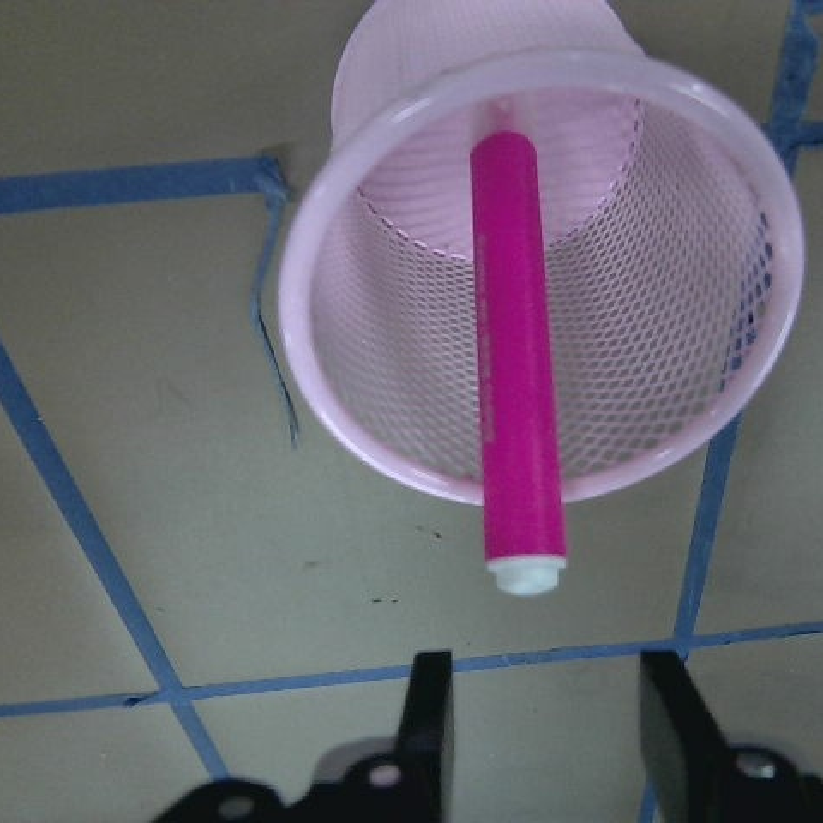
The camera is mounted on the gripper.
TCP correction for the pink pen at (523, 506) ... 0.005 m left / 0.041 m up
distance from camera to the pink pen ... 0.148 m
